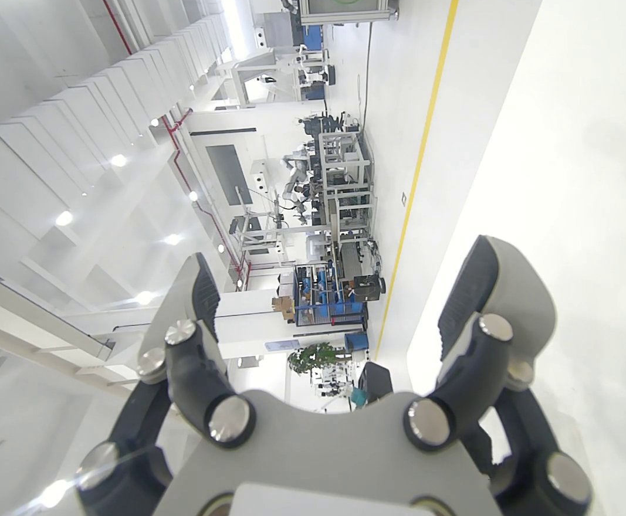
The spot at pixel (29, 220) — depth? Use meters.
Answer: Approx. 2.413 meters
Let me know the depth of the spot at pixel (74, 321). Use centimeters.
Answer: Approx. 411.3 centimeters
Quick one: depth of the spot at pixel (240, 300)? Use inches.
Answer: Approx. 255.0 inches
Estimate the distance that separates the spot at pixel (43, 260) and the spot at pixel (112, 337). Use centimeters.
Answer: Approx. 185.5 centimeters
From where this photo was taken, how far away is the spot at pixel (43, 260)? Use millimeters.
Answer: Approx. 3547 millimeters
